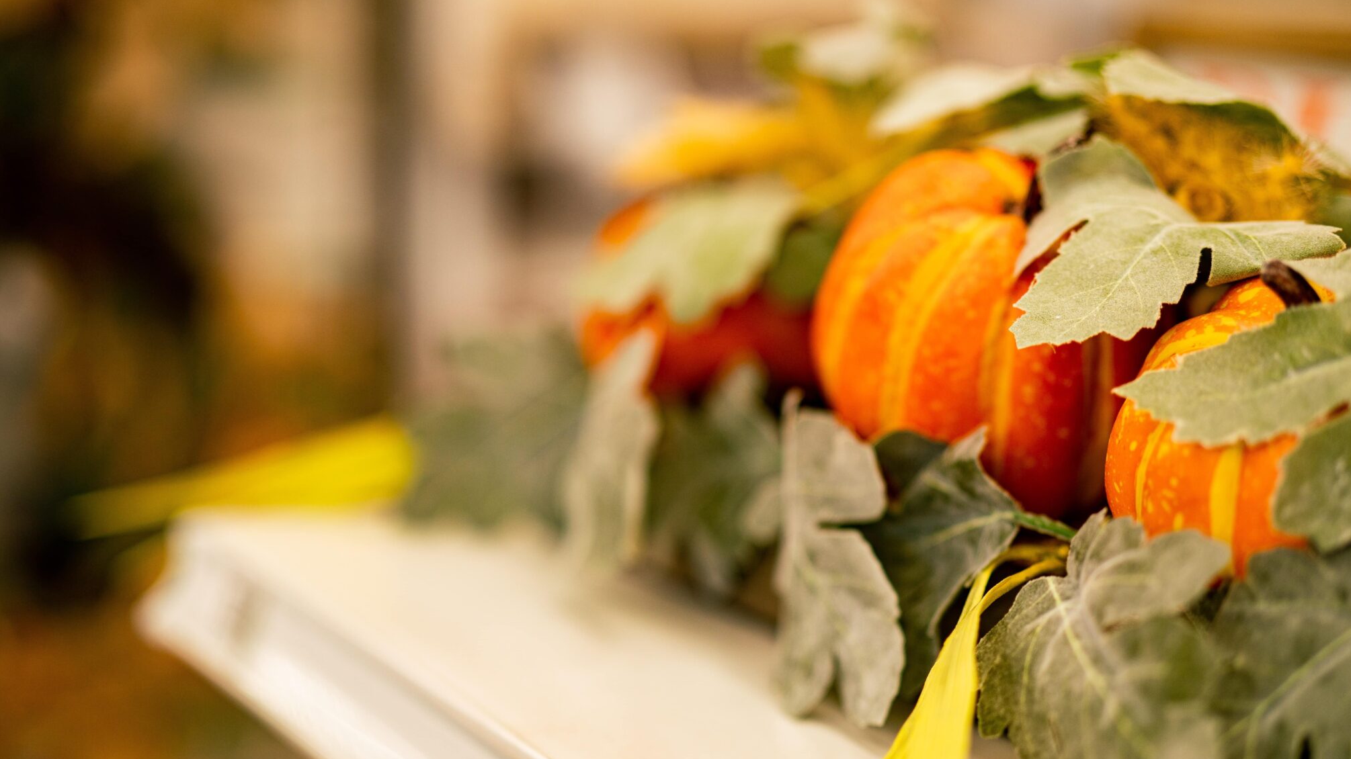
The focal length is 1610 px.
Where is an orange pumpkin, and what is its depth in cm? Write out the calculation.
Location: (962, 336)
Edges: (869, 198), (1083, 508)
Size in pixels = √((1083 − 869)² + (508 − 198)²) = 377 px
True size ≈ 8.2 cm
Depth = focal length × true size ÷ size in pixels = 1610 × 8.2 ÷ 377 = 35.0 cm
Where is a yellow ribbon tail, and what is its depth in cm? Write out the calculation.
Location: (265, 478)
Edges: (76, 516), (413, 451)
Size in pixels = √((413 − 76)² + (516 − 451)²) = 343 px
True size ≈ 11.3 cm
Depth = focal length × true size ÷ size in pixels = 1610 × 11.3 ÷ 343 = 53.0 cm
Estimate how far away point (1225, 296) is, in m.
0.31
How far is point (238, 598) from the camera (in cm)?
46.3
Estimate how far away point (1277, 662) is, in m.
0.27
